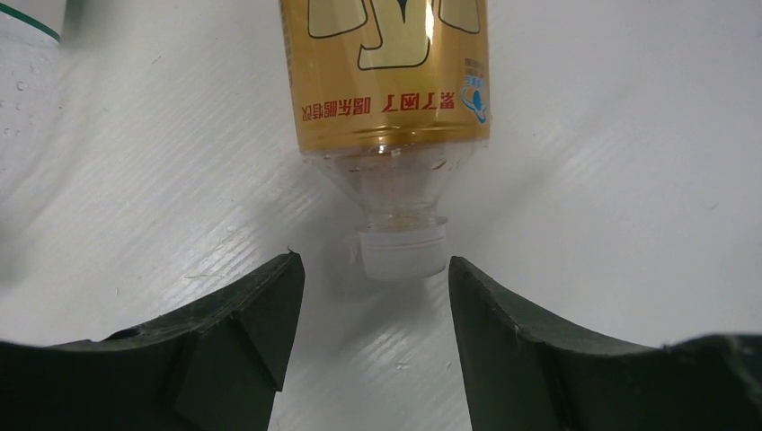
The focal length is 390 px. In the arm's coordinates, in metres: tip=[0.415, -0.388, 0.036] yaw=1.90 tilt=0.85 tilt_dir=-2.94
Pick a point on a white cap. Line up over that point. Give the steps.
White cap: at (403, 253)
Where the gripper would land: (373, 263)
Gap right in the image ≈ 0.009 m
Gap up in the image ≈ 0.007 m
Image right, in the arm's axes = (cos(yaw), sin(yaw)) = (cos(1.90), sin(1.90)) = (-0.323, 0.946)
Image up, in the arm's axes = (-sin(yaw), cos(yaw)) = (-0.946, -0.323)
Move = gap right * image right + gap up * image up = 0.009 * (-0.323, 0.946) + 0.007 * (-0.946, -0.323) = (-0.010, 0.006) m
Target = tip + move = (0.415, -0.388) + (-0.010, 0.006) = (0.405, -0.382) m
Distance to move = sqrt((-0.010)^2 + 0.006^2) = 0.012 m
Lined up before the move (within 0.02 m)? 0.012 < 0.02, so yes
